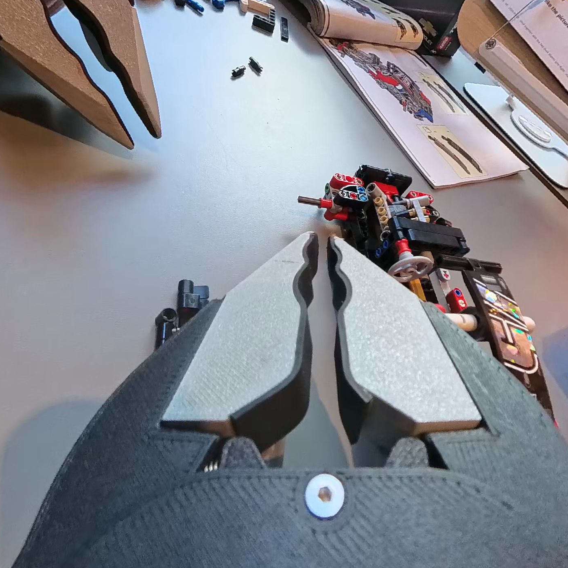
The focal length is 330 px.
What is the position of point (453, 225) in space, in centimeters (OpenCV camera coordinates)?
(15.9, -5.5, 28.2)

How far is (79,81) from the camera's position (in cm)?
17.6

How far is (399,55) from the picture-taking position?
1.421 feet

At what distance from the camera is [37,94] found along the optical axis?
0.216 m

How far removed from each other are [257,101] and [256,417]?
283mm

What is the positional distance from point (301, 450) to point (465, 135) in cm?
41.1

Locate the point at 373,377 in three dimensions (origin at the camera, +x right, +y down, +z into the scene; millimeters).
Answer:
(21, 21, 72)

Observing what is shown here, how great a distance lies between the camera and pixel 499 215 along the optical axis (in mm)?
315

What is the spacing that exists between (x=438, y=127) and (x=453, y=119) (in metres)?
0.050

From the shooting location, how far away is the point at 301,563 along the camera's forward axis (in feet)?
0.147

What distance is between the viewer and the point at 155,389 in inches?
2.95

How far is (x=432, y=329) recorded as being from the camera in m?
0.082

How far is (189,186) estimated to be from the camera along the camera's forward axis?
0.703 feet

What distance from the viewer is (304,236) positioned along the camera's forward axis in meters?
0.130

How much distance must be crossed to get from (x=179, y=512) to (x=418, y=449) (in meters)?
0.040

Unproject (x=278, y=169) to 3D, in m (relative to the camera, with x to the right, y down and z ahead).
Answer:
(-0.002, -0.088, 0.247)

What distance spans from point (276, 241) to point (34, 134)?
0.147 metres
